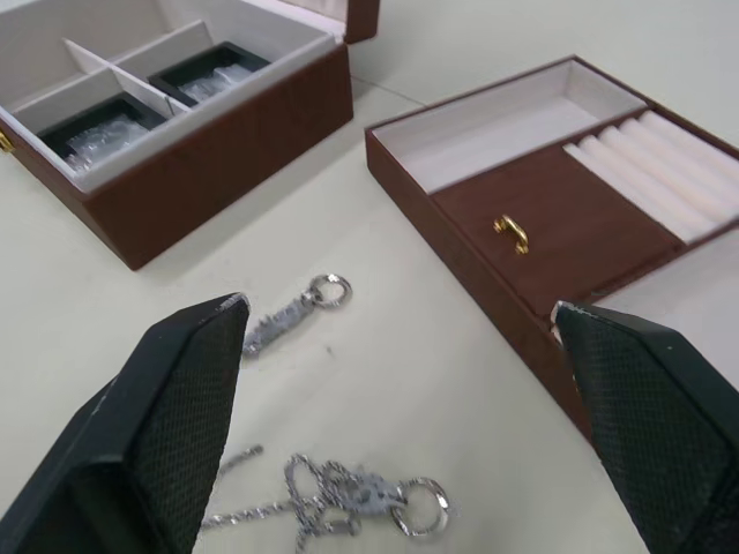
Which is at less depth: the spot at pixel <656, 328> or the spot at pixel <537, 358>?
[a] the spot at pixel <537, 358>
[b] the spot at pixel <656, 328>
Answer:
[b] the spot at pixel <656, 328>
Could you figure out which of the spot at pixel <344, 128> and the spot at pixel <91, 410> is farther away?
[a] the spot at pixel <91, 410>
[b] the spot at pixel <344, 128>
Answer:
[b] the spot at pixel <344, 128>
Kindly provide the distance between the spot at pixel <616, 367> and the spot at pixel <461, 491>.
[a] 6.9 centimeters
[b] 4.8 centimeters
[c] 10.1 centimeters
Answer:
[c] 10.1 centimeters
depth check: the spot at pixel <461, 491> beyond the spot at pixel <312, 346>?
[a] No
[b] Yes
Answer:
[a] No
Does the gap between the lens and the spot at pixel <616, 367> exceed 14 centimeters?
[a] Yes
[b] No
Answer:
[b] No
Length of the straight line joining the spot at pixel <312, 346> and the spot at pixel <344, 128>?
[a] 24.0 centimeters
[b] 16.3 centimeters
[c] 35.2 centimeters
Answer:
[b] 16.3 centimeters
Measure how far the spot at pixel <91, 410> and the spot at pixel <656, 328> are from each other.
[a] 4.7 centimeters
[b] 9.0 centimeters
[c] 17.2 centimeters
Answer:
[b] 9.0 centimeters
